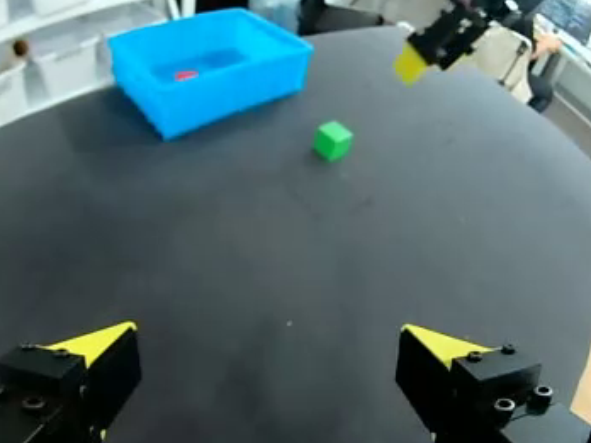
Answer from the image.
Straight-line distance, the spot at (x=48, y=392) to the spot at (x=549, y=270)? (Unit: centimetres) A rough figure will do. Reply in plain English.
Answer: The vector from the spot at (x=48, y=392) to the spot at (x=549, y=270) has a length of 49 centimeters.
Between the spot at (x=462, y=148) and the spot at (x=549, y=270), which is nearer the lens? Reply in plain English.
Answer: Of the spot at (x=549, y=270) and the spot at (x=462, y=148), the lower depth value goes to the spot at (x=549, y=270).
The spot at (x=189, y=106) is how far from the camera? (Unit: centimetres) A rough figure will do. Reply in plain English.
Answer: The spot at (x=189, y=106) is at a depth of 37 centimeters.
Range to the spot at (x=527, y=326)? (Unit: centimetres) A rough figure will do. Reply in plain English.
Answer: In camera coordinates, the spot at (x=527, y=326) has a depth of 31 centimeters.
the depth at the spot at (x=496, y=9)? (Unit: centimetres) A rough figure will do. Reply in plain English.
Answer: In camera coordinates, the spot at (x=496, y=9) has a depth of 20 centimeters.
